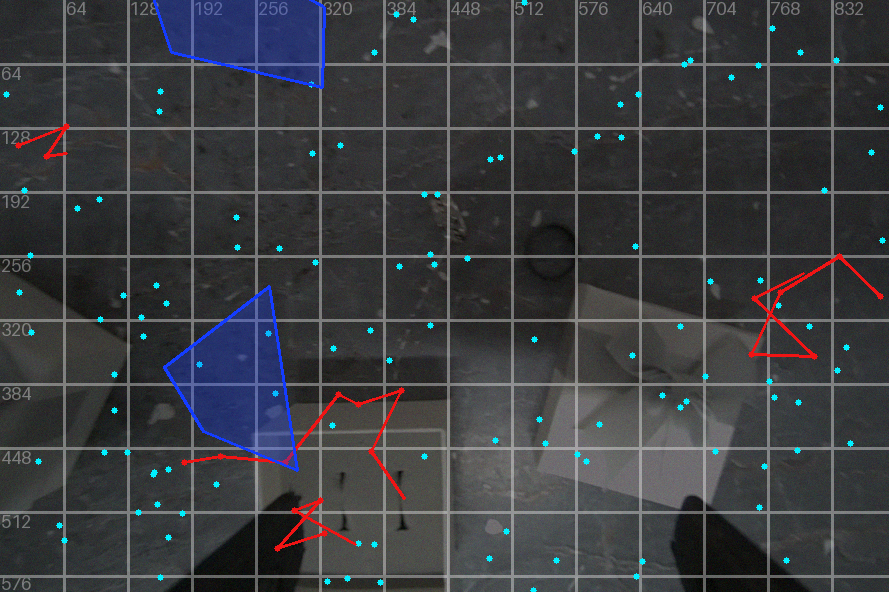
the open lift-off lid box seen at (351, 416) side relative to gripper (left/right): left
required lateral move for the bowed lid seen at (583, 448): right
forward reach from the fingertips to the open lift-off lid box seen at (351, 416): 6.3 centimetres
